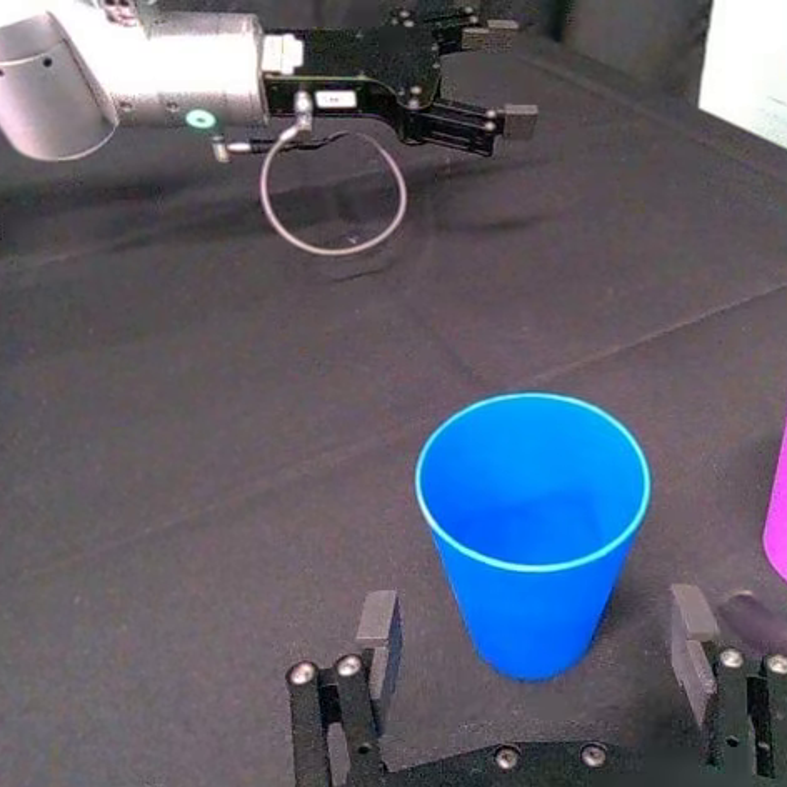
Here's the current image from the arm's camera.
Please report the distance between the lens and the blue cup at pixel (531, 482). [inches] 8.8in
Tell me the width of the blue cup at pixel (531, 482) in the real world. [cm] 5.9cm
